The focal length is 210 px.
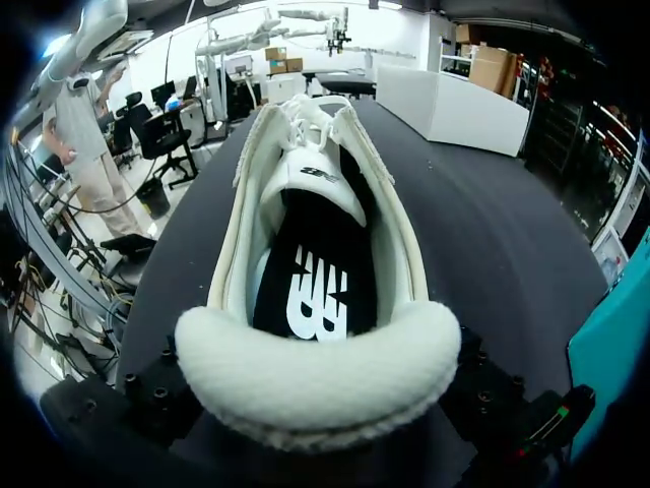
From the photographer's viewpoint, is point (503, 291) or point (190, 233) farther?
point (190, 233)

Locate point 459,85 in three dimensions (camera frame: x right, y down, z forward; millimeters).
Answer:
(242, -281, 260)

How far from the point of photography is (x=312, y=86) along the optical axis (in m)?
2.529

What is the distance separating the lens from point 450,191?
23.6cm

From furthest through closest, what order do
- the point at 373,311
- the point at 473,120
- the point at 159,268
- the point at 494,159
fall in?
the point at 494,159 > the point at 473,120 > the point at 159,268 > the point at 373,311

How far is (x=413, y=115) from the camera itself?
0.384 meters

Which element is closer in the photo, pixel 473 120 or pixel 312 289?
pixel 312 289

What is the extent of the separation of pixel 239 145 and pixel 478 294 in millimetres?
413

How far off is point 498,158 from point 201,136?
2.240m

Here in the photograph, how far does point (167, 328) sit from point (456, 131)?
0.526m

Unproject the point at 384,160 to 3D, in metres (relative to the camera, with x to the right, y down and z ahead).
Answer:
(0.082, -0.114, 0.286)

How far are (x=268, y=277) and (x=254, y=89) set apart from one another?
4.232m

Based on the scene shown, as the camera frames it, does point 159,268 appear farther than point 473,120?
No

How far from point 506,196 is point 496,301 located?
0.206 m

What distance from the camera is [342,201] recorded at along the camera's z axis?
0.112 metres

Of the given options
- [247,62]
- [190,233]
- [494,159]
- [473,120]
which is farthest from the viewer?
[247,62]

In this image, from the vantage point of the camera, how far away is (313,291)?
105mm

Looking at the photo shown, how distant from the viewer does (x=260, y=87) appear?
10.196ft

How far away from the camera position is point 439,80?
0.260 m

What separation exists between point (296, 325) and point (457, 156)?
1.281ft

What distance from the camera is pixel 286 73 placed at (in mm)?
2966

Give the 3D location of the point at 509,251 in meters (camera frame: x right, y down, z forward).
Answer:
(0.195, 0.013, 0.168)

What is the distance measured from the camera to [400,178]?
9.91 inches
